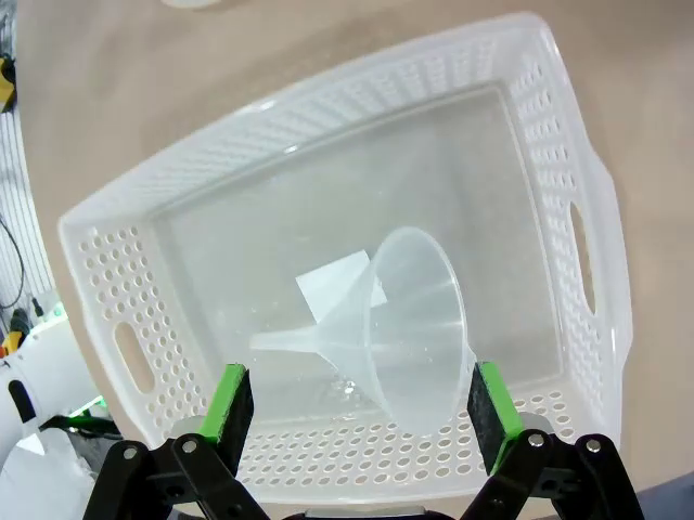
distance from camera to the spot at pixel (346,395): 27.1cm.
distance from camera to the spot at pixel (501,307): 22.7cm.
distance from camera to the spot at pixel (131,164): 27.0cm.
distance from camera to the spot at pixel (378,426): 26.0cm.
distance from camera to the spot at pixel (361,421): 27.0cm.
distance from camera to the spot at pixel (619,209): 19.3cm.
the spot at pixel (510,353) range from camera: 23.3cm.
estimated 3D distance, the spot at pixel (346,395) to the spot at pixel (361,421): 2.3cm.
